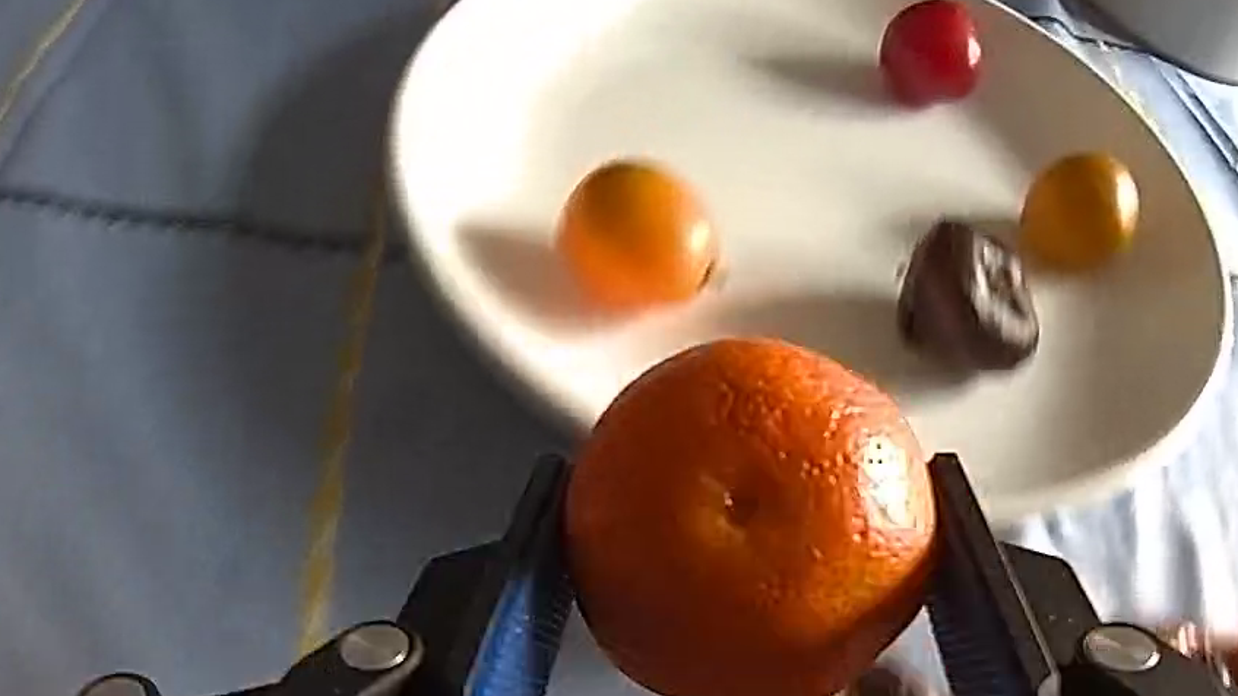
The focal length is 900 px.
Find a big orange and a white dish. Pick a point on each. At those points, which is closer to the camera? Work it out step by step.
Big orange: at (746, 505), depth ≈ 9.3 cm
White dish: at (714, 56), depth ≈ 32.5 cm
Compare the depths: 9.3 < 32.5
Closer to the camera: big orange
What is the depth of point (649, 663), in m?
0.095
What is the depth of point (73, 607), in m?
0.149
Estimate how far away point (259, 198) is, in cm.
24.0
